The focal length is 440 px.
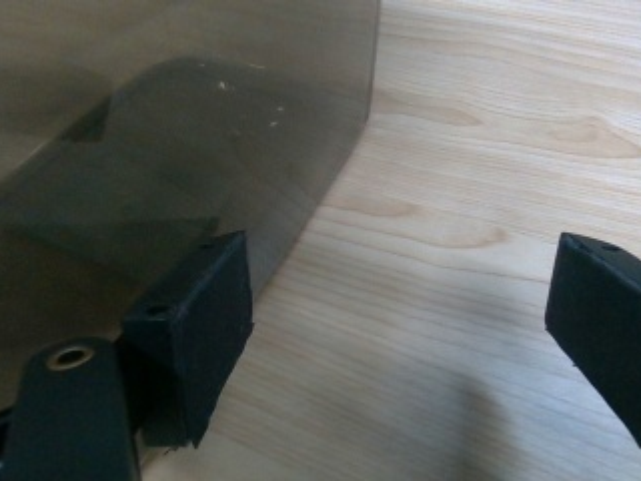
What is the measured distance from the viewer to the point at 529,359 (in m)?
0.122

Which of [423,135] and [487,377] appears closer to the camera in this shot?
[487,377]

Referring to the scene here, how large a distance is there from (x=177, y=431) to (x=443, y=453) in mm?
72

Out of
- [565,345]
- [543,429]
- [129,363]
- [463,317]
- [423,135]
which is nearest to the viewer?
[129,363]

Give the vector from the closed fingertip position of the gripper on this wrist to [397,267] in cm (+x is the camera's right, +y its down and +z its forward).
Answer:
(0.8, 0.3, 3.4)

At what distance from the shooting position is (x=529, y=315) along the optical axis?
13.0 cm

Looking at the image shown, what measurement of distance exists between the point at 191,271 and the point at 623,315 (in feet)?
0.256

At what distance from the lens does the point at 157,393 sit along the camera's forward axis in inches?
2.77

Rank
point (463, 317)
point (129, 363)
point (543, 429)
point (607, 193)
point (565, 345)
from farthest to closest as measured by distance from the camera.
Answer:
point (607, 193), point (463, 317), point (543, 429), point (565, 345), point (129, 363)

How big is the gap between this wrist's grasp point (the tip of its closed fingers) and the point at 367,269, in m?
0.035

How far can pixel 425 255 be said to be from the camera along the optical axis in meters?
0.147

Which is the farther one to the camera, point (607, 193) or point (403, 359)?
point (607, 193)

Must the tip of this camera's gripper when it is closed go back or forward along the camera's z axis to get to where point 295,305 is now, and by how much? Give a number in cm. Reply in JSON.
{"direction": "forward", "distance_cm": 3.0}

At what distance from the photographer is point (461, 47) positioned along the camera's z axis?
22.0 cm

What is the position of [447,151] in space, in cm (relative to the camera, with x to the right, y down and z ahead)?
(5.3, -3.7, 17.6)

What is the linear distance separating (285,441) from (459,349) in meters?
0.056

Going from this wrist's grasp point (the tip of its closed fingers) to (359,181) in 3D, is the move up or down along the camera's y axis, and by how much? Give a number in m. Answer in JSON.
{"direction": "up", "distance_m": 0.030}

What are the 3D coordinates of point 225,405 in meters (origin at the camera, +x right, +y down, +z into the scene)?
(-0.026, 0.046, 0.124)

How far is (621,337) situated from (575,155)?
0.119 metres

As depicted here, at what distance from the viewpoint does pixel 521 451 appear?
0.357ft

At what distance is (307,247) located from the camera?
0.506 feet

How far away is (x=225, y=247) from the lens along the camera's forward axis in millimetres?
91

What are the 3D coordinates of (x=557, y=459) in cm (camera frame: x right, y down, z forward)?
(6.1, 5.6, 10.6)

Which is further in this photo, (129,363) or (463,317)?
(463,317)

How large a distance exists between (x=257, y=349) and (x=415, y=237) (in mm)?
65

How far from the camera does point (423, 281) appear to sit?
0.463ft

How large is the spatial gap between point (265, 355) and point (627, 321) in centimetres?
9.5
